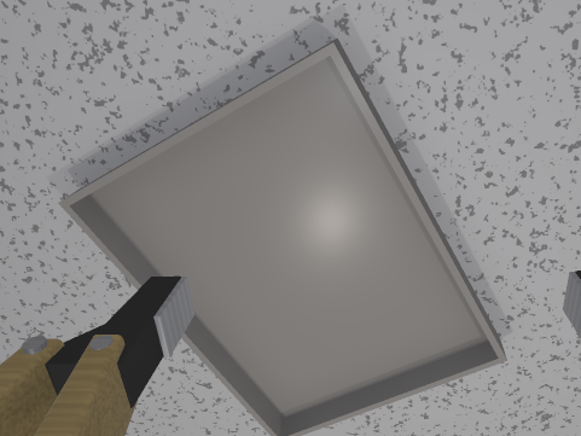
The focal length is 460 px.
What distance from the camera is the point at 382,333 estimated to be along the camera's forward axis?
1.278 ft

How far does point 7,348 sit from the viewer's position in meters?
0.474

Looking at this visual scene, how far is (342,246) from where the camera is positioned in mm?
357

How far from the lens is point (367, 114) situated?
0.284m

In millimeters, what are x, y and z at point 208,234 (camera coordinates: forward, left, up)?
(375, 61, -13)

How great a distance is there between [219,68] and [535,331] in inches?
12.78

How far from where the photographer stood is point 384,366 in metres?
0.406

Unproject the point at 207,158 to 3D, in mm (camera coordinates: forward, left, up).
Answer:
(345, 57, 43)

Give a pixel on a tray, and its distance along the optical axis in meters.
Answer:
(296, 250), 0.367 meters

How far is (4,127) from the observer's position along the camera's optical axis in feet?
1.205

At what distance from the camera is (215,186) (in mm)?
354

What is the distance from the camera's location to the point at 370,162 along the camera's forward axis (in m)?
0.322
